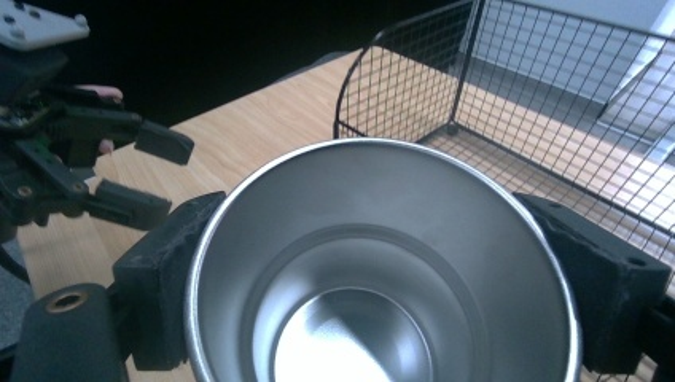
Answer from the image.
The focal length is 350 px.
Point to the steel cup, then give the depth in centimetres.
Answer:
(382, 263), 9.8cm
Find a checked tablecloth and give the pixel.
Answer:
I can't find the checked tablecloth in this picture.
